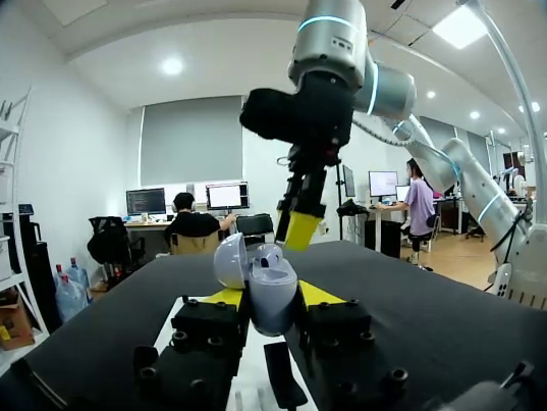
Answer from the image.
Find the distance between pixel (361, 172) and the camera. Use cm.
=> 295.2 cm.
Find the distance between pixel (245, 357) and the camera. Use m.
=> Looks like 0.185 m.
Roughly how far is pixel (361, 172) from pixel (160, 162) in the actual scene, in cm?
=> Approximately 288.6 cm.
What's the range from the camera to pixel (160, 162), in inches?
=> Looks like 104.9 in.
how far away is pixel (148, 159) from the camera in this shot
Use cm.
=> 263.6 cm.
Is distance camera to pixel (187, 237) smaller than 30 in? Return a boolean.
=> false
